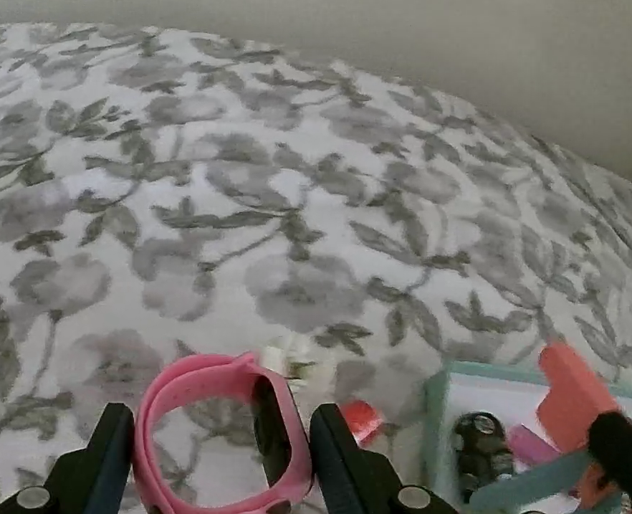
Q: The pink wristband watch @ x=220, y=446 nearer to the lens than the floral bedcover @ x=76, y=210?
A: Yes.
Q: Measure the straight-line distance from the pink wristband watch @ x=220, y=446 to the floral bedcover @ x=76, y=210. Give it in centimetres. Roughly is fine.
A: 19 centimetres.
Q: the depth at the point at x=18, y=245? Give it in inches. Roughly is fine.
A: 10 inches.
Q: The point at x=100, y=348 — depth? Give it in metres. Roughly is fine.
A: 0.23 metres.
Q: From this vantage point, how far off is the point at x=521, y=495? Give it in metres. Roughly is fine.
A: 0.15 metres.
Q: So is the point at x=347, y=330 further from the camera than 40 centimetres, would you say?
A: No.
